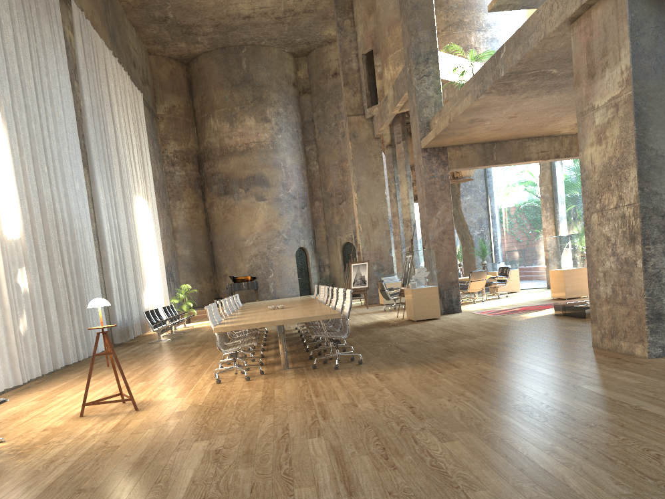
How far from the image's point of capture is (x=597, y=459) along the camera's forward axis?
11.0ft

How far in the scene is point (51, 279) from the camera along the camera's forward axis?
11.0 metres

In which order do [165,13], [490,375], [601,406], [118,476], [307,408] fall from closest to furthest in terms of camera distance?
[118,476] < [601,406] < [307,408] < [490,375] < [165,13]

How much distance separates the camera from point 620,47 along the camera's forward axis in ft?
21.0

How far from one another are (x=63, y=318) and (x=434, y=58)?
9737 mm

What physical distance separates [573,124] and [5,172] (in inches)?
439

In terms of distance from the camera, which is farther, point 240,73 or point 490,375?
point 240,73

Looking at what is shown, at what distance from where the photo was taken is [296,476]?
11.9 ft

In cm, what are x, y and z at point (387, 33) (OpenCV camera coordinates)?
(162, -625, 1825)

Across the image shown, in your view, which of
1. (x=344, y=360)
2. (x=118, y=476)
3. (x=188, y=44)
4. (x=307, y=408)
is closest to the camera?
(x=118, y=476)

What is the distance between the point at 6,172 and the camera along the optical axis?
9.84 metres

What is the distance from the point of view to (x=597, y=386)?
16.9 ft

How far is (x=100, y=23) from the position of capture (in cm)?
1882

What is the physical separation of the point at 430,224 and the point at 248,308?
194 inches

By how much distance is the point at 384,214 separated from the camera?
20840 millimetres

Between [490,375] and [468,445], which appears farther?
[490,375]

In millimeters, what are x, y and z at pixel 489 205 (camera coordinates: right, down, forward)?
(8097, -2212, 30912)

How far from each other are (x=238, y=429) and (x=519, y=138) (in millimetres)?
11214

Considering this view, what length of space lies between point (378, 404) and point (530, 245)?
33.4 metres

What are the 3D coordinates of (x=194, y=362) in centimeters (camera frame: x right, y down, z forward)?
(-239, 195, 1004)

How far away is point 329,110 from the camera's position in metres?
28.2

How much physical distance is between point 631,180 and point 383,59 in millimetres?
13437

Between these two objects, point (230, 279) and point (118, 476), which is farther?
point (230, 279)
